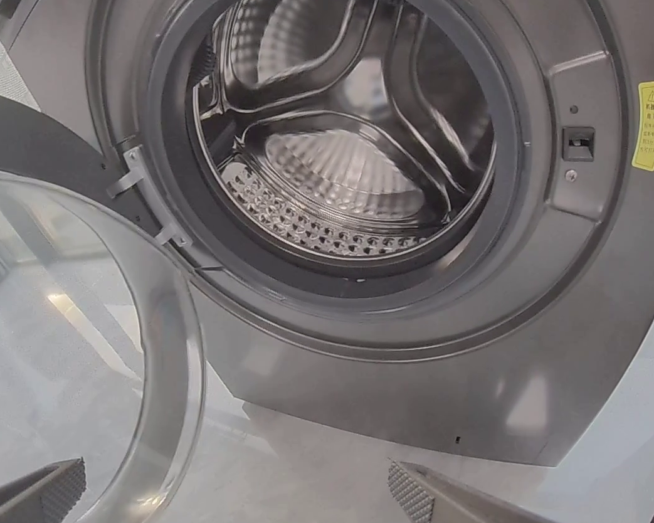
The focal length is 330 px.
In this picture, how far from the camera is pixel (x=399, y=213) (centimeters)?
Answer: 54.8 centimeters.
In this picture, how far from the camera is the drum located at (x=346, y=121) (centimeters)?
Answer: 50.9 centimeters.
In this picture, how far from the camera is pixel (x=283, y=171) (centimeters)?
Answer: 58.5 centimeters.
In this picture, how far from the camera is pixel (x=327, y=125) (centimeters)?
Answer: 52.3 centimeters.
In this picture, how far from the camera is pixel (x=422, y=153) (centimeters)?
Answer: 50.5 centimeters.
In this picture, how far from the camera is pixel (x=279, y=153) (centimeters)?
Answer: 58.6 centimeters.
